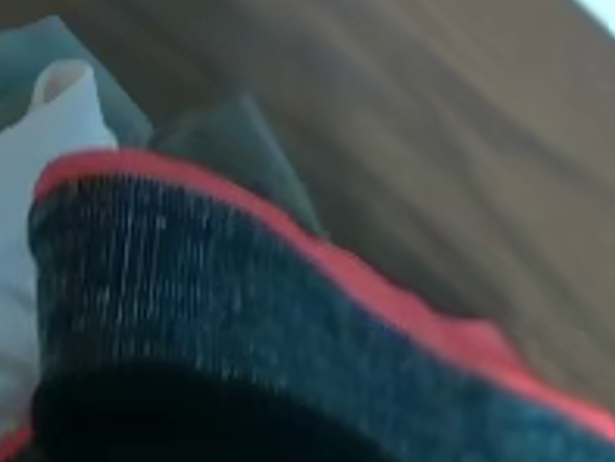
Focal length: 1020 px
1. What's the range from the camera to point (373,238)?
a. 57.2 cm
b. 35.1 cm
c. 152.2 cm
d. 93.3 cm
b.
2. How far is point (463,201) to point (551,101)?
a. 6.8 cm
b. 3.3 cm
a.
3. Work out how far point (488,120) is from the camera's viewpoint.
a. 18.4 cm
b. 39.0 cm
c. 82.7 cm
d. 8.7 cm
b.
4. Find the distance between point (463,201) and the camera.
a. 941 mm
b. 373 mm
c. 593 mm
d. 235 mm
b.
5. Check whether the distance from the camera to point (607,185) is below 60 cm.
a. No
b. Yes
b.
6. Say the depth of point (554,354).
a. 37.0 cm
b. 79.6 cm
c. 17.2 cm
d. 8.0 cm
a.
